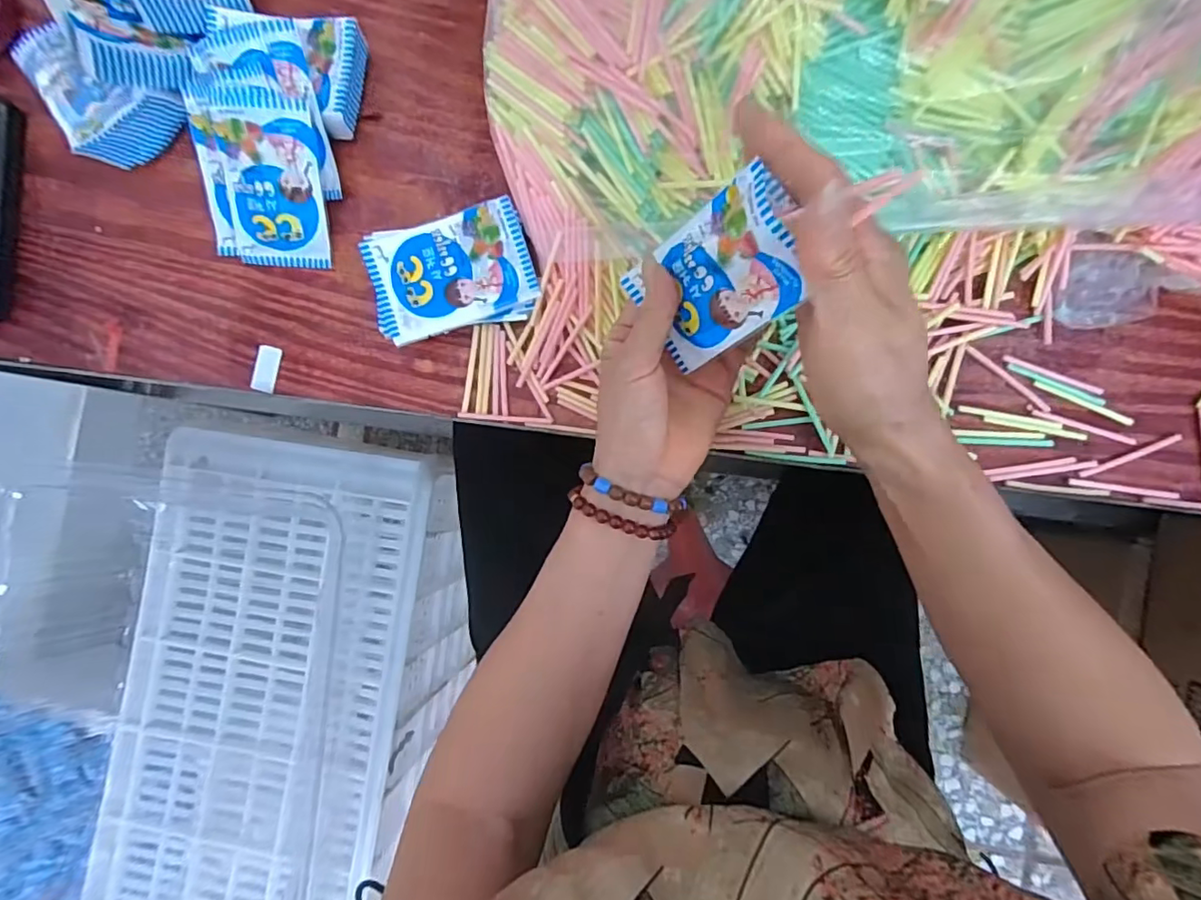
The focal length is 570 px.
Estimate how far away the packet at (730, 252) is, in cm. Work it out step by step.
Edge pixels: (757, 159), (682, 371)
Actual size ≈ 11.2 cm
Size in the image = √((757 − 682)² + (371 − 159)²) = 225 px
Distance = focal length × actual size ÷ size in the image = 570 × 11.2 ÷ 225 = 28.4 cm
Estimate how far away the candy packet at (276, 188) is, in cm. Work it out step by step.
Edge pixels: (256, 87), (287, 268)
Actual size ≈ 12.4 cm
Size in the image = √((287 − 256)² + (268 − 87)²) = 184 px
Distance = focal length × actual size ÷ size in the image = 570 × 12.4 ÷ 184 = 38.4 cm
